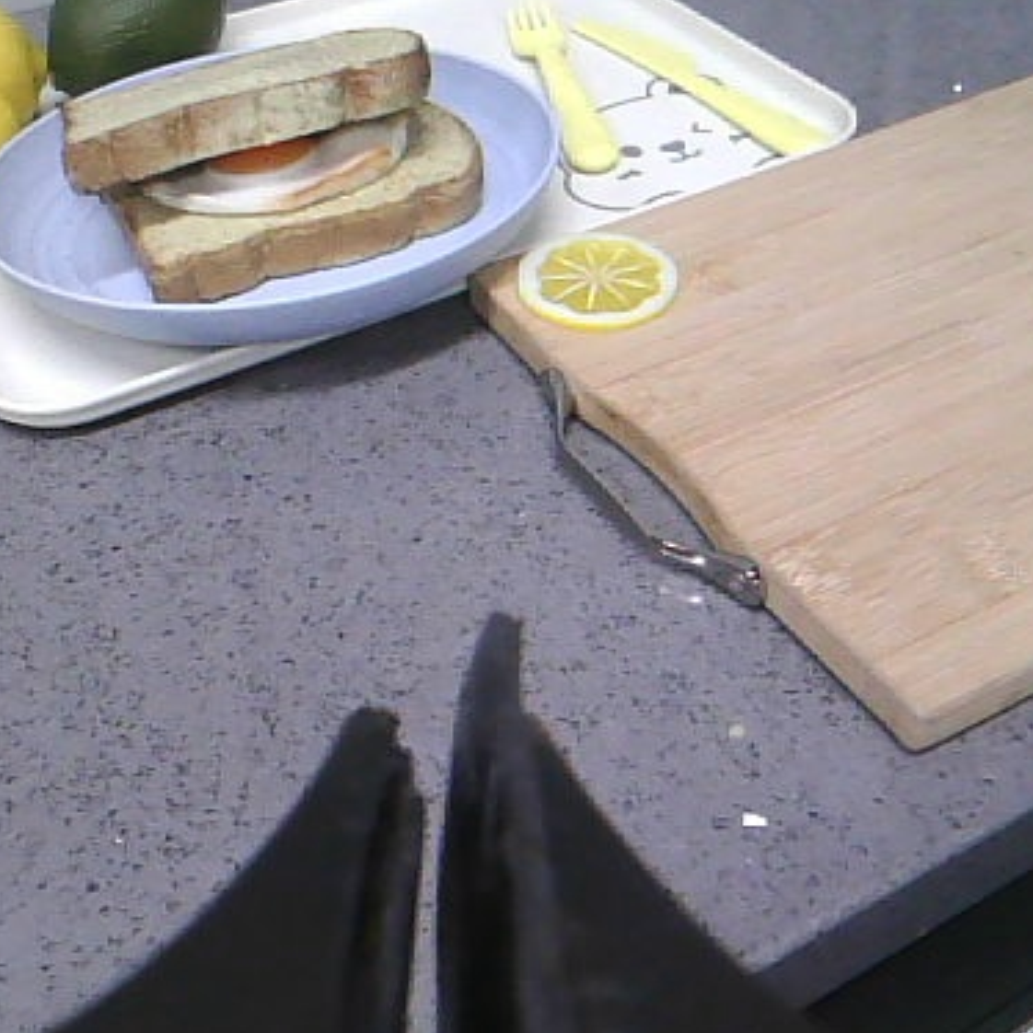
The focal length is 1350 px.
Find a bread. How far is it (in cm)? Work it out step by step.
Location: (249, 95)
Opposite edges: (64, 150), (427, 55)
Size in the image = sqrt((427 - 64)^2 + (150 - 55)^2) = 375 px
Physical size ≈ 13.4 cm
Depth = focal length * physical size / size in the image = 1350 * 13.4 / 375 = 48.2 cm
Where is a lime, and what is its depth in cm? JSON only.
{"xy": [133, 9], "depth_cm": 59.0}
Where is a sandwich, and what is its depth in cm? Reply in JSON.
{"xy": [294, 180], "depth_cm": 49.6}
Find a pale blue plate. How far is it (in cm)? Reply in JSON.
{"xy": [95, 244], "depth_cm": 53.0}
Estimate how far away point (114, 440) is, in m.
0.458
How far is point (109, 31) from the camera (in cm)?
59.0
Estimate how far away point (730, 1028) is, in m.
0.072
